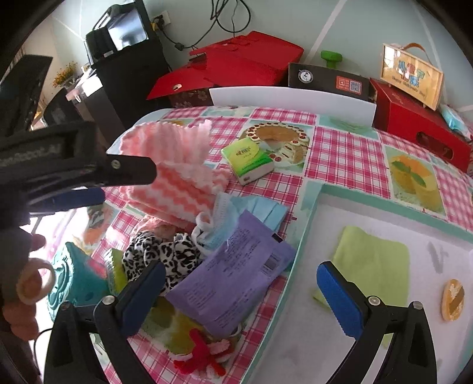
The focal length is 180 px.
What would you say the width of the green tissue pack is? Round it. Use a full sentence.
The green tissue pack is approximately 5cm in width.
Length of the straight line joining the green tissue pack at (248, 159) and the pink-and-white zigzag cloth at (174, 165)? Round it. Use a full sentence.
From the green tissue pack to the pink-and-white zigzag cloth at (174, 165) it is 9cm.
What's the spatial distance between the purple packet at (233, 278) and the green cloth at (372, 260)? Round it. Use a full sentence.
A string stretched from the purple packet to the green cloth at (372, 260) would measure 13cm.
